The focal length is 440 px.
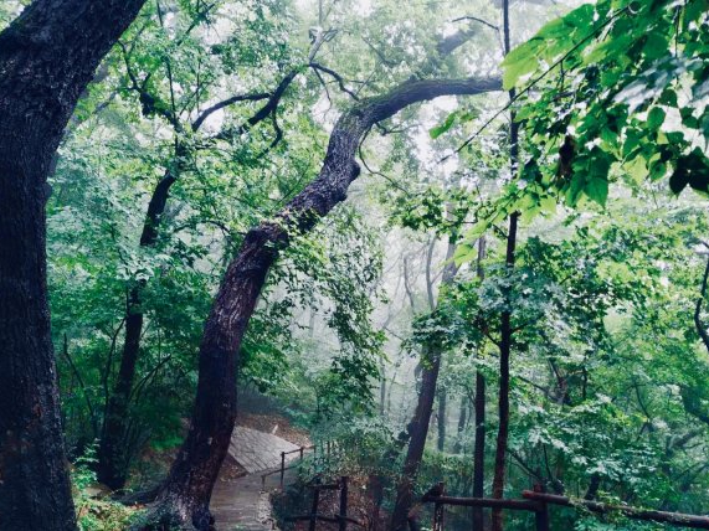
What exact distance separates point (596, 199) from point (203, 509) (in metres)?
4.42

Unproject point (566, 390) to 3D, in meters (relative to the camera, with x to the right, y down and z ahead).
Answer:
(3.98, 2.33, 8.12)

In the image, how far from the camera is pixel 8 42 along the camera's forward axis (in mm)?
2546

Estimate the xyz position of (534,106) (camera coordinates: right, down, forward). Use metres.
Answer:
(0.70, -0.62, 1.69)

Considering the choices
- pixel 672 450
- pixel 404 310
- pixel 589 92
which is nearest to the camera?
pixel 589 92

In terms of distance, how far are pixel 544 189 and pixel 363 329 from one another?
186 inches

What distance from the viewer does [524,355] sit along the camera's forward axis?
939 cm

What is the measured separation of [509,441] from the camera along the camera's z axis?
23.3ft

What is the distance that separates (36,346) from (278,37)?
20.3ft

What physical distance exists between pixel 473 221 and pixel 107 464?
22.0 ft

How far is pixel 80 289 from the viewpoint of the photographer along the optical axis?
22.1 ft

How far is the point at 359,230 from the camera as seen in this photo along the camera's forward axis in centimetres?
708

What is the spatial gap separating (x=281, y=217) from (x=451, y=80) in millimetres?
4319

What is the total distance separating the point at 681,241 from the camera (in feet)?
14.8

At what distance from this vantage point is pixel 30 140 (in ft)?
8.28

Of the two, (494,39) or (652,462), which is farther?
(494,39)

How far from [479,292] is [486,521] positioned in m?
13.0

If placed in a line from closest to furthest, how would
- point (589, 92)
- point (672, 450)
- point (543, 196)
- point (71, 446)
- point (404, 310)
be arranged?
point (589, 92)
point (543, 196)
point (71, 446)
point (672, 450)
point (404, 310)

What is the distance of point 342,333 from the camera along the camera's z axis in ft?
20.8

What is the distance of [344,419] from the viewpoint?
36.7 ft

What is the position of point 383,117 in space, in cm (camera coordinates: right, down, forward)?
(47, -241, 715)

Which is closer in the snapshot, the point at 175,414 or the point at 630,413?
the point at 175,414

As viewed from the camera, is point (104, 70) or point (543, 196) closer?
point (543, 196)
